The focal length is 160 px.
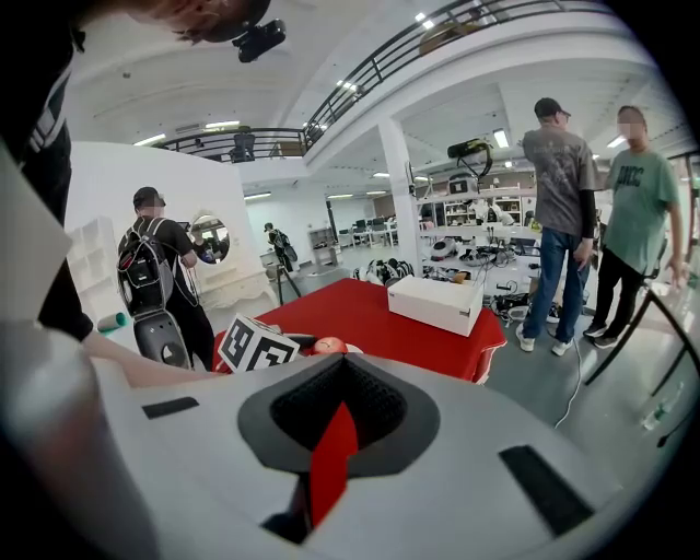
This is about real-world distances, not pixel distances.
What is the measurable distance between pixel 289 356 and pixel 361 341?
0.829 feet

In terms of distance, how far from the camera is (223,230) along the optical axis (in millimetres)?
1633

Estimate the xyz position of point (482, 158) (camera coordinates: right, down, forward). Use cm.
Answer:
(142.3, -123.6, 124.0)

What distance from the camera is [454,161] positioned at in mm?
1434

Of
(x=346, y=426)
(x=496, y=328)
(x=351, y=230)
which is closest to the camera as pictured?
(x=346, y=426)

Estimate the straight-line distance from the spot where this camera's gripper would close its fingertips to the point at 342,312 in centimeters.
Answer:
48.1

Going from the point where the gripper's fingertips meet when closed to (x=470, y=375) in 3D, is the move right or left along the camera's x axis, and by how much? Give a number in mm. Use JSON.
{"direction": "right", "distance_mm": 252}

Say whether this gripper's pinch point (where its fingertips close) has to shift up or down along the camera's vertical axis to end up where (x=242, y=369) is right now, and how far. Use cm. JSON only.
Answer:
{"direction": "down", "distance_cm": 6.0}

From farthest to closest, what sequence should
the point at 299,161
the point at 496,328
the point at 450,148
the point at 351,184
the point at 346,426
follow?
the point at 351,184
the point at 299,161
the point at 450,148
the point at 496,328
the point at 346,426

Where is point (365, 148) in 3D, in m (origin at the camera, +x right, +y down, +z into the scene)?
(0.371, -2.682, 2.998)

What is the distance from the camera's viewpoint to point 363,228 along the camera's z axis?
6213mm

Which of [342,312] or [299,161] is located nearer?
[342,312]

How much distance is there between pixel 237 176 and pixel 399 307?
237.3cm

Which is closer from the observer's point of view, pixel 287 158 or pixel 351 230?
pixel 287 158

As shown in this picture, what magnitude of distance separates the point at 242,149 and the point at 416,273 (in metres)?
4.466

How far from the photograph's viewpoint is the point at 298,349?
0.211m

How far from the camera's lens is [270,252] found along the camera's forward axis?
13.748 feet

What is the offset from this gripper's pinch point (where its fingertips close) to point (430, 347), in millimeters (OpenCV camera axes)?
(195, 114, 233)

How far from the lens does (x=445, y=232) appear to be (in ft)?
6.184

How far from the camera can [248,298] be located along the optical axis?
1560mm

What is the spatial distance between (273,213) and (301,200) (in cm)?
94.8

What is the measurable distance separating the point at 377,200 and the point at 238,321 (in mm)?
6997

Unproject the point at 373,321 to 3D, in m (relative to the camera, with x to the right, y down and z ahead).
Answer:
(0.077, 0.142, 0.493)

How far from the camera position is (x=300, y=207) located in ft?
15.526

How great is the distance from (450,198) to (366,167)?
11.963ft

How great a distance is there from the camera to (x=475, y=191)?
5.040ft

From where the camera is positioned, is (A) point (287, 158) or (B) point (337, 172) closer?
(A) point (287, 158)
